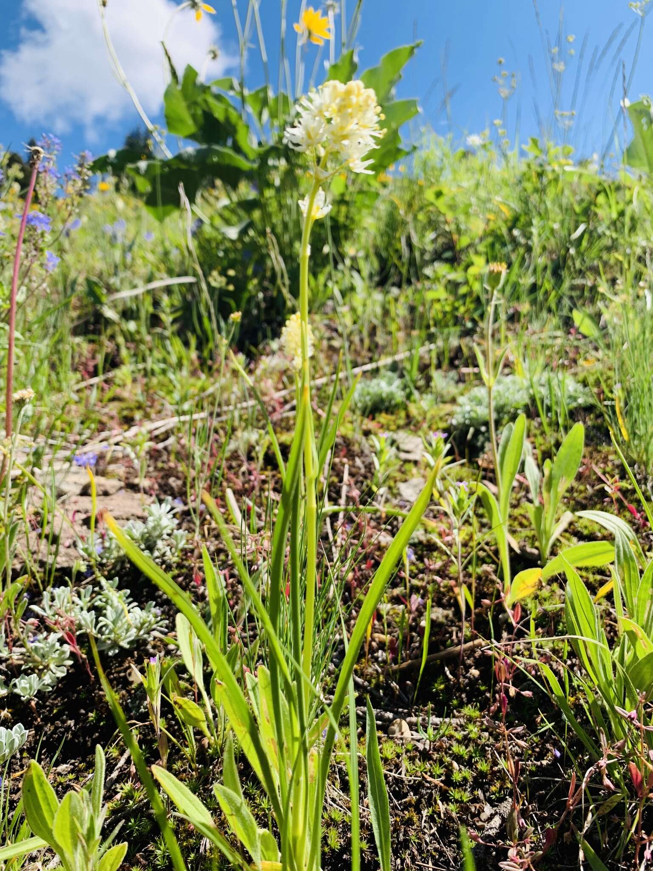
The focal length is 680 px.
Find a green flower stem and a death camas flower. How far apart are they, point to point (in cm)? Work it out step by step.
Green flower stem: at (308, 443), depth ≈ 28.6 cm
Death camas flower: at (337, 127), depth ≈ 29.0 cm
Difference in the image plane ≈ 13.5 cm
Depth difference = 29.0 - 28.6 = 0.4 cm
Total distance = sqrt(difference in the image plane^2 + depth difference^2) = sqrt(13.5^2 + 0.4^2) = 13.5 cm
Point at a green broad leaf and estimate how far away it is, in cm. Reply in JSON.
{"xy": [216, 660], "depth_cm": 25.9}
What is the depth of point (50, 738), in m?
0.423
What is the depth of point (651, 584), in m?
0.365
